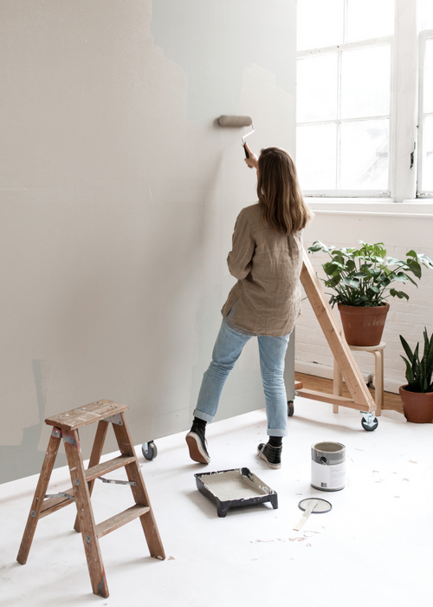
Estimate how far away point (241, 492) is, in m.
2.379
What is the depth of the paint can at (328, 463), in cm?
240.2
